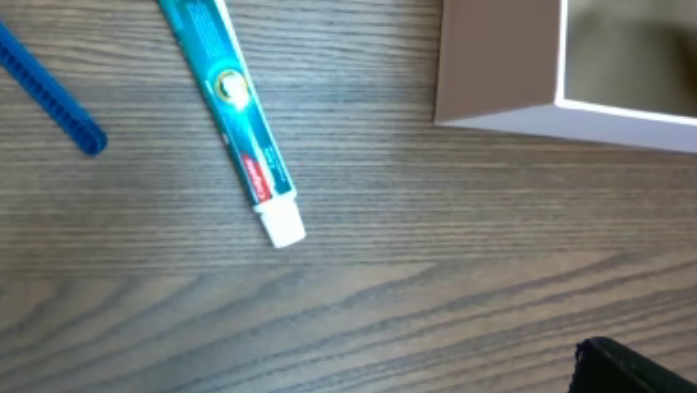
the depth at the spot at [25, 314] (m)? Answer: About 0.266 meters.
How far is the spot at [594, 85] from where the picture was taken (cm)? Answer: Depth: 34.0 centimeters.
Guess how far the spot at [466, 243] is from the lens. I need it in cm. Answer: About 32.4 centimeters.
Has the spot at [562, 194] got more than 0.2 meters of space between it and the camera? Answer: yep
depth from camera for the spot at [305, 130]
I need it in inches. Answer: Maybe 11.8 inches.
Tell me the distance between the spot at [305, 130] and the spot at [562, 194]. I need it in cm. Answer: approx 14.3 centimeters
